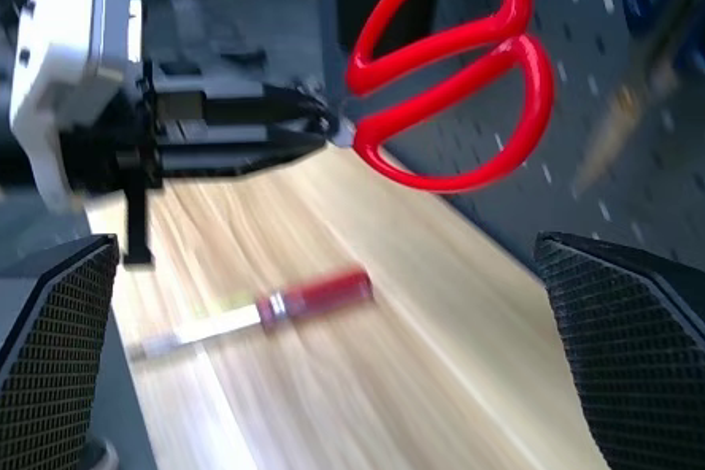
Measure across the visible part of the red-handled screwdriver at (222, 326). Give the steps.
True span ~ 17.7 cm
Edges: (130, 356), (369, 280)
Span in pixels = sqrt((369 - 130)**2 + (356 - 280)**2) = 251 px
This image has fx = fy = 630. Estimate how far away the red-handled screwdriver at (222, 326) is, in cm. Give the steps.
Distance from the camera = focal length * true span / span in pixels = 630 * 17.7 / 251 = 44.4 cm
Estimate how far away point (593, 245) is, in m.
0.09
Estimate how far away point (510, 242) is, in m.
0.46
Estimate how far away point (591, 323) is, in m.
0.09
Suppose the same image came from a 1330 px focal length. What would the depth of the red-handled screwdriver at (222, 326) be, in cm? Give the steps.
Distance from the camera = focal length * true span / span in pixels = 1330 * 17.7 / 251 = 93.8 cm
